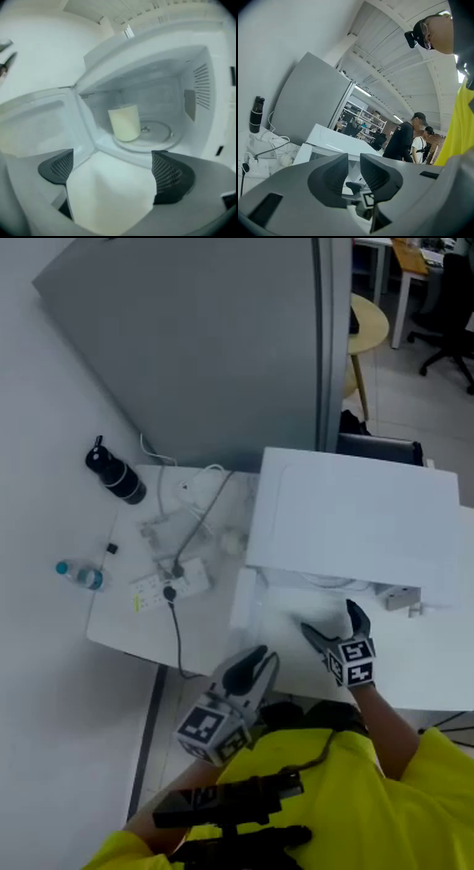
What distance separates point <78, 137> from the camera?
about 221 millimeters
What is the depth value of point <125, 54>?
about 94 millimeters
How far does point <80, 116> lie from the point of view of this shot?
about 229 millimeters
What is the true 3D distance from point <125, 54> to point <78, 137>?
about 262 millimeters
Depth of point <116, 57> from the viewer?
about 102 millimeters
